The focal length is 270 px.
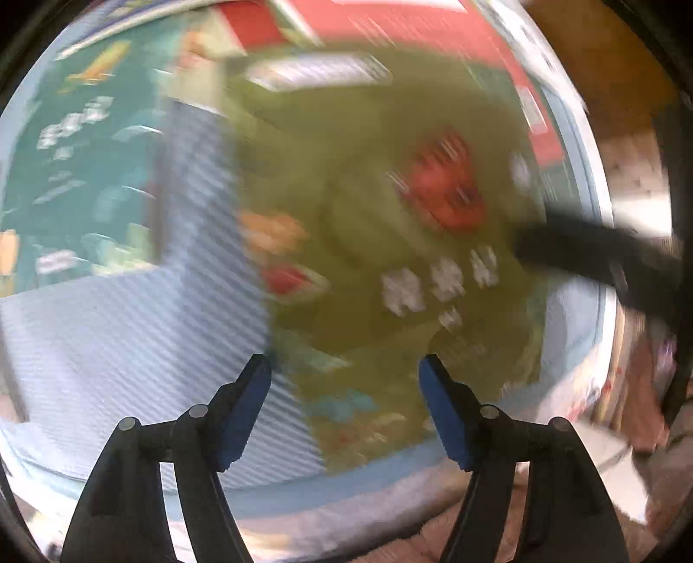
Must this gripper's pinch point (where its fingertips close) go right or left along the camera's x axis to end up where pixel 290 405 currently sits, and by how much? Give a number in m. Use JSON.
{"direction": "left", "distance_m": 0.023}

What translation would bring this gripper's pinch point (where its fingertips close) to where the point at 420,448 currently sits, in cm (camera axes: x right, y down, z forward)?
(4.6, 5.8, 0.0)

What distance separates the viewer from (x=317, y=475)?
11.6cm

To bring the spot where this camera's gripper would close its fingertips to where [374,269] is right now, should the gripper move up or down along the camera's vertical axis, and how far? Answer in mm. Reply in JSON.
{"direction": "up", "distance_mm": 43}

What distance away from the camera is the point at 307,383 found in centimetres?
11.0

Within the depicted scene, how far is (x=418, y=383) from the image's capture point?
125mm

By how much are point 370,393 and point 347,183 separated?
95mm

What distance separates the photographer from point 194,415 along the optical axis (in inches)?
2.61

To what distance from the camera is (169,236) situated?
8.9cm

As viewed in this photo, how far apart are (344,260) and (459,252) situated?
0.060 m

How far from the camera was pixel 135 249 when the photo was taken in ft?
0.276

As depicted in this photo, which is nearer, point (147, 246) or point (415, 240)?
point (147, 246)

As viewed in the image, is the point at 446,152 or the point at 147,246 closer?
the point at 147,246

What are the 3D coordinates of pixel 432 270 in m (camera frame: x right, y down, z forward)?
(0.042, -0.009, 0.121)

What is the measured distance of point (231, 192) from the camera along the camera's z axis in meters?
0.095

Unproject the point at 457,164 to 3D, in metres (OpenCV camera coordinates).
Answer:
(0.060, -0.065, 0.119)

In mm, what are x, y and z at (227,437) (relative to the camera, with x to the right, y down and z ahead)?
(-34, 44, 65)

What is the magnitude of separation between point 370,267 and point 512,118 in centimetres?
15.3

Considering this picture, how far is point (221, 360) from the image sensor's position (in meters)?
0.098

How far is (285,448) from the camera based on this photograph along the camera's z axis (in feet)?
0.363

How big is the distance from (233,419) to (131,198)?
0.096 m

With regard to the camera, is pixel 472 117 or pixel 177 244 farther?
pixel 472 117

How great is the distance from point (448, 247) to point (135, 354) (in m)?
0.152

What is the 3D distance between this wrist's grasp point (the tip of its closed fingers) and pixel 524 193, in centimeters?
15.2

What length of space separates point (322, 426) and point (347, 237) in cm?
8.7
